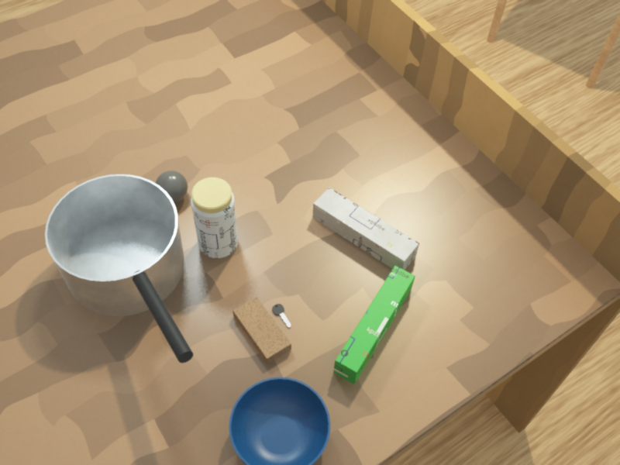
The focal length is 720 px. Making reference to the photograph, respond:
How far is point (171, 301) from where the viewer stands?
1165mm

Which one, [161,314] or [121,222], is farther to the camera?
[121,222]

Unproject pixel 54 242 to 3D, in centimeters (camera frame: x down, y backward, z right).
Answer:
(1.6, -113.0, -40.0)

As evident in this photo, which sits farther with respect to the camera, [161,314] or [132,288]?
[132,288]

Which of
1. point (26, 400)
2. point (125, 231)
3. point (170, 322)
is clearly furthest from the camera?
point (125, 231)

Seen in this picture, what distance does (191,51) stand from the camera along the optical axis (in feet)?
4.915

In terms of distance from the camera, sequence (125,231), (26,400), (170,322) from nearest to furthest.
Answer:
1. (170,322)
2. (26,400)
3. (125,231)

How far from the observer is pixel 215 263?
47.57 inches

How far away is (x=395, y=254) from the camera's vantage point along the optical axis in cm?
118.1

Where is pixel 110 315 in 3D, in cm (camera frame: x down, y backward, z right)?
(13.2, -114.7, -31.7)

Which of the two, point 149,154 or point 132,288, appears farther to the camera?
point 149,154

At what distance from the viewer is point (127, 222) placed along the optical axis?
1246mm

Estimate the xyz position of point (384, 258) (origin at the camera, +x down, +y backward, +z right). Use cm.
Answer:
(4.3, -120.8, 12.4)

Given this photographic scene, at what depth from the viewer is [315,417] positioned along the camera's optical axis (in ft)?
3.429

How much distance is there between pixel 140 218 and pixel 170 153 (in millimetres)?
158

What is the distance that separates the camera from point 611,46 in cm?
231.5

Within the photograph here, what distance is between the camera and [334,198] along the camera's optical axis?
1242mm

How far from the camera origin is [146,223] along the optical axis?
1245 mm

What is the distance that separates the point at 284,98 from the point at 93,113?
1.220 feet

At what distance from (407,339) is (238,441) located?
1.016 ft

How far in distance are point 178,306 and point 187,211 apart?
18.8 cm

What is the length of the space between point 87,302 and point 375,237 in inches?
18.65

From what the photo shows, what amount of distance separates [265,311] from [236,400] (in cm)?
14.6
